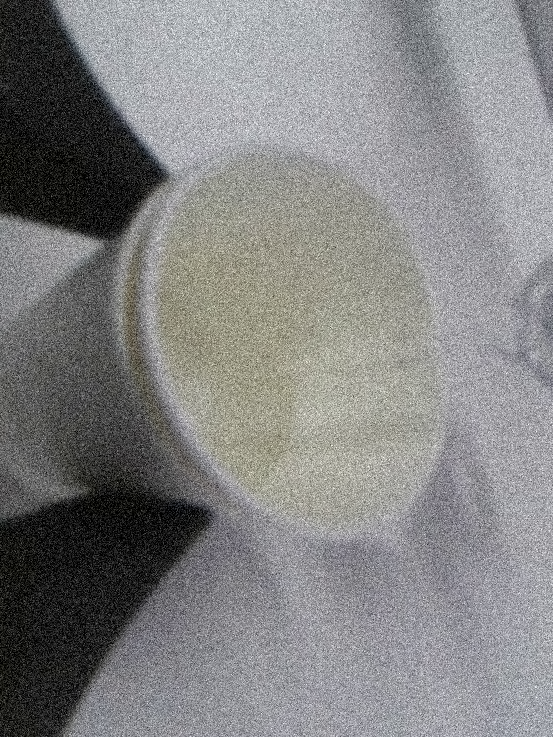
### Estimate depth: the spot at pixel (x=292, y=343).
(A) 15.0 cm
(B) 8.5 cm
A

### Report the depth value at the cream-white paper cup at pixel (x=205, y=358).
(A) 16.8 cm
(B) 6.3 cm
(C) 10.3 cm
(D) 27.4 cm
A

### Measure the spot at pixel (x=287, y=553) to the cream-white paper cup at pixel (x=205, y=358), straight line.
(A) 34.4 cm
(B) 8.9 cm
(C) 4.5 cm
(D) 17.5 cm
B

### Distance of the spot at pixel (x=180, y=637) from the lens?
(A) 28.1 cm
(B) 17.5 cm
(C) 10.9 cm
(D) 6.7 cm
B

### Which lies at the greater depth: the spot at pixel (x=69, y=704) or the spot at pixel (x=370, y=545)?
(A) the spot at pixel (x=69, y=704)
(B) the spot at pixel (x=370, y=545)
B

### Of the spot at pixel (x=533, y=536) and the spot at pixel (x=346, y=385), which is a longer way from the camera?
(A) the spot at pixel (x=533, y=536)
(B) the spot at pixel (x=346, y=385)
A

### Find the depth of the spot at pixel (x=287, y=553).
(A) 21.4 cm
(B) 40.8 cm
A

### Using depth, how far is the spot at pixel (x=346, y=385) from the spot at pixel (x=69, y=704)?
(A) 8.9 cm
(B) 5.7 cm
A

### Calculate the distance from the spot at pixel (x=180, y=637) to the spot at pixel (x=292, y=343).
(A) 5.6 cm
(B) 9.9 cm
B

